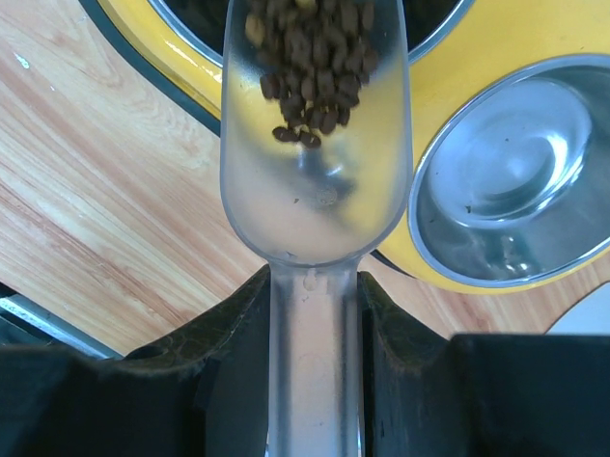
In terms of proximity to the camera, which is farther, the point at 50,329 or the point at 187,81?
the point at 50,329

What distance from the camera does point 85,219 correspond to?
10.39 inches

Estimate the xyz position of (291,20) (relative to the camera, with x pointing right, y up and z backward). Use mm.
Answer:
(-3, 58, -114)

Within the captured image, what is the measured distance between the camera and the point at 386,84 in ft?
0.393

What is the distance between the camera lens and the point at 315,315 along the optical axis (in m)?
0.122

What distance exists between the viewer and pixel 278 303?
0.411 feet

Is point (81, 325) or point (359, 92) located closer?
point (359, 92)

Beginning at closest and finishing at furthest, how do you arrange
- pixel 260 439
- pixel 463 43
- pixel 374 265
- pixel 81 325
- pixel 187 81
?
pixel 260 439
pixel 463 43
pixel 187 81
pixel 374 265
pixel 81 325

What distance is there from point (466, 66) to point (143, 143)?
0.563ft

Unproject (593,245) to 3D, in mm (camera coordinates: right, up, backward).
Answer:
(172, -10, -234)

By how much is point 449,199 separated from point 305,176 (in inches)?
6.52

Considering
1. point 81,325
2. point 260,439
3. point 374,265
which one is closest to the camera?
point 260,439

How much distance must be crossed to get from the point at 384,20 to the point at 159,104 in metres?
0.142

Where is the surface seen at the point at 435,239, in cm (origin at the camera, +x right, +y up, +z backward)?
(7.9, -0.7, -24.5)

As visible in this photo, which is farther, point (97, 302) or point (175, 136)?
point (97, 302)

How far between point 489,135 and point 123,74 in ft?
0.655

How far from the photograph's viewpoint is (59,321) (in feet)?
1.052

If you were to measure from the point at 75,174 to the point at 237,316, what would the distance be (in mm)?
194

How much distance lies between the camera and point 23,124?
0.226 meters

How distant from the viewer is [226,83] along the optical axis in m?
0.124

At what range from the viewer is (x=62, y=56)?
8.12 inches

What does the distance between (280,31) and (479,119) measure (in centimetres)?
14.7

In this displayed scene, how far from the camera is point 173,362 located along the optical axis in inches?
2.64
